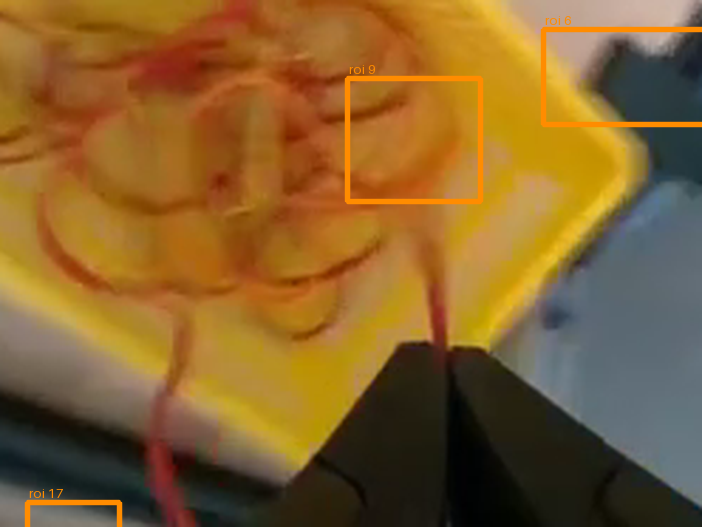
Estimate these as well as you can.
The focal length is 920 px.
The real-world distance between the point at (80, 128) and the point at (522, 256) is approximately 11.7 centimeters.
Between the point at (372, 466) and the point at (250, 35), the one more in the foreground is the point at (372, 466).
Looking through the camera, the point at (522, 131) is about 24.1 centimeters away.
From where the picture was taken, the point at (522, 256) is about 23.5 centimeters away.
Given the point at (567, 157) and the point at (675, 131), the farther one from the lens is the point at (675, 131).
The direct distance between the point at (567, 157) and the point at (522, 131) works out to 1.7 centimeters.
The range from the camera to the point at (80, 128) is 23.2 centimeters.
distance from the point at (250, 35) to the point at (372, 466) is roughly 17.6 centimeters
